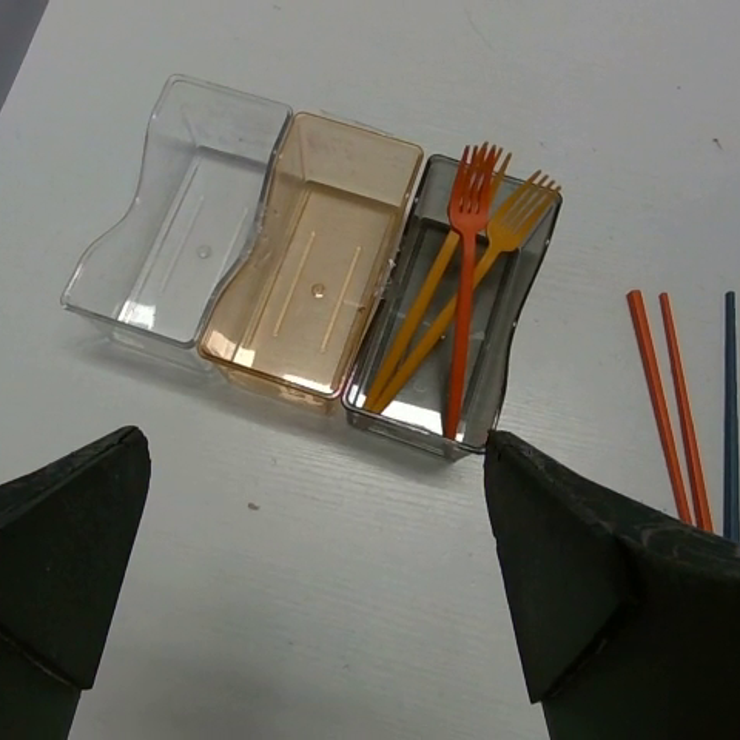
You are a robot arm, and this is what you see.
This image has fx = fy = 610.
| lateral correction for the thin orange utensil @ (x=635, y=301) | 199 mm right. |
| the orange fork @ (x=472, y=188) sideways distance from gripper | 82 mm right. |
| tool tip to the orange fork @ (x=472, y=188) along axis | 220 mm. |
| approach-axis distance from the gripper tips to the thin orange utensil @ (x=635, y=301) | 205 mm. |
